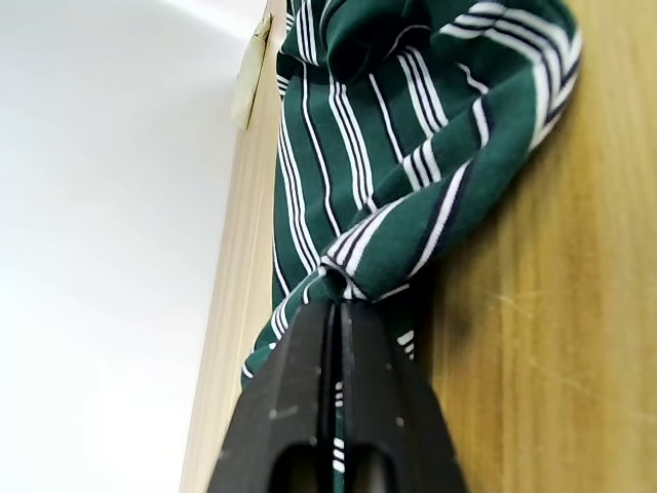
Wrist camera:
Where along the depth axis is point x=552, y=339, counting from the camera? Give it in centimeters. 7.8cm
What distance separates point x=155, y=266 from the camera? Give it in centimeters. 61.2cm
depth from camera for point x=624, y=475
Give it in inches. 2.4in
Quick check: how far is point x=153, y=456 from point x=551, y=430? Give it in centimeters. 66.7cm
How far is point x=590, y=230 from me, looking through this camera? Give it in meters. 0.075m
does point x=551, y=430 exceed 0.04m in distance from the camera Yep
